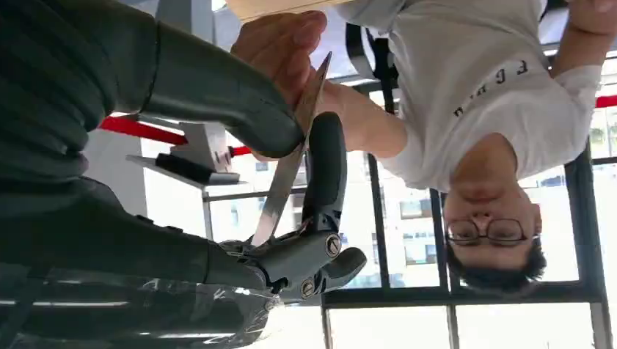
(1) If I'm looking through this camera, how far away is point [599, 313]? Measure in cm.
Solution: Close to 302 cm.
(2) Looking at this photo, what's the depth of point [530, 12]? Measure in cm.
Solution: 74 cm from the camera.
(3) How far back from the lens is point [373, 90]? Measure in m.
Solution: It's about 3.24 m away.
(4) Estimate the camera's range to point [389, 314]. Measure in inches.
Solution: Roughly 141 in from the viewpoint.
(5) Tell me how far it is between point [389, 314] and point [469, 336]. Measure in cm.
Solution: Estimated: 85 cm.
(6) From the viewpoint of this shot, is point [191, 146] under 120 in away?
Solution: Yes
